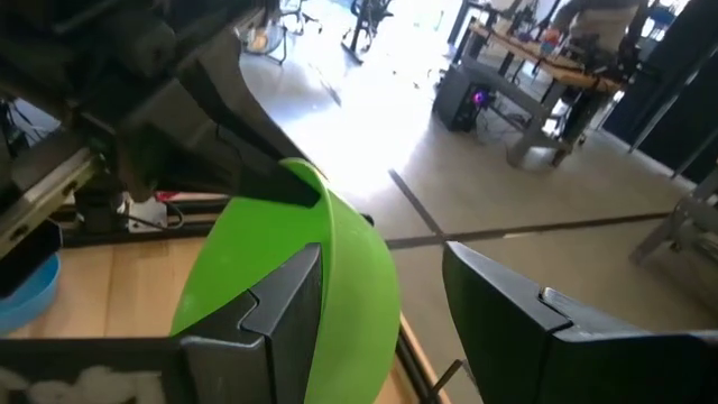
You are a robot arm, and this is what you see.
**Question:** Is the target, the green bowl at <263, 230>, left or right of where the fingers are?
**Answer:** Left

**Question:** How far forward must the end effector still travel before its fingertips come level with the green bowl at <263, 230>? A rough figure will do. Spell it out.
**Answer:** Sixty-nine millimetres

